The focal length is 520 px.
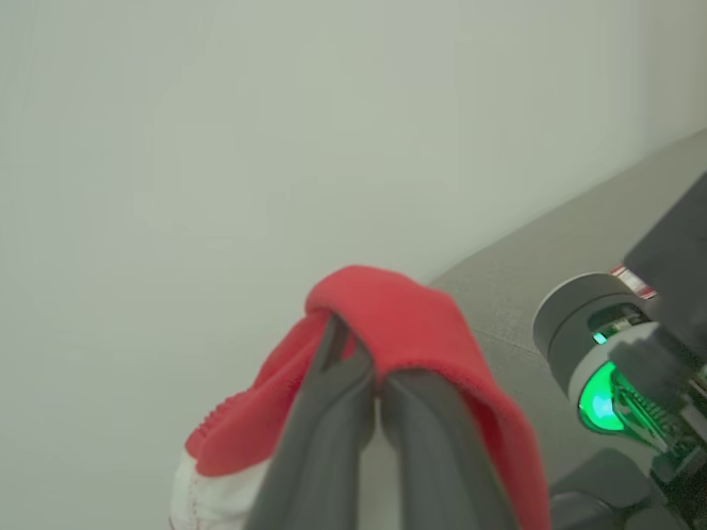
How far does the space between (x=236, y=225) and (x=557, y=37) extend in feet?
1.905

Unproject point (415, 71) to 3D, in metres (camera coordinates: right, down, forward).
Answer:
(0.081, -0.247, 0.649)

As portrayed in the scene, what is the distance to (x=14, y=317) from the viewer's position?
0.492 m

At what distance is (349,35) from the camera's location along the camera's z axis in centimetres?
58.5

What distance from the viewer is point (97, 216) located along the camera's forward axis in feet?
1.651

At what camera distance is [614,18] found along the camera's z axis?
0.844 metres

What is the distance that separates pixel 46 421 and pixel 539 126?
0.760 m

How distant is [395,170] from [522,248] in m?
0.222

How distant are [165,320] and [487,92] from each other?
521mm

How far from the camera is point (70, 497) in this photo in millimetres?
570

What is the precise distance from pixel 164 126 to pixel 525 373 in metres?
0.436

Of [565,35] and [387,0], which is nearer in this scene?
[387,0]

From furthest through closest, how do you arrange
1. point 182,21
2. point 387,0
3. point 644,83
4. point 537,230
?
point 644,83, point 537,230, point 387,0, point 182,21

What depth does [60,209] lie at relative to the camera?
48.4 centimetres

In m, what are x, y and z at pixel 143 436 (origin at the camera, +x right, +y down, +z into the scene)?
(-0.227, 0.187, 0.596)

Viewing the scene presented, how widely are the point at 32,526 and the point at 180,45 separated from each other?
0.505m

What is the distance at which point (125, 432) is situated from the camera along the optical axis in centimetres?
58.4

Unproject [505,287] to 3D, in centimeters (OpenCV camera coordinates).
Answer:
(18.5, 2.8, 62.7)

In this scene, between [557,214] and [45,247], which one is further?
[557,214]

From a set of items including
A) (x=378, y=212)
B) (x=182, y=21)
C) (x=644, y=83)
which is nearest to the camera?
(x=182, y=21)

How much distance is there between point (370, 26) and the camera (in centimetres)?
59.4

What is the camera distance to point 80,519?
0.583 metres

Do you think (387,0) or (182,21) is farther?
(387,0)
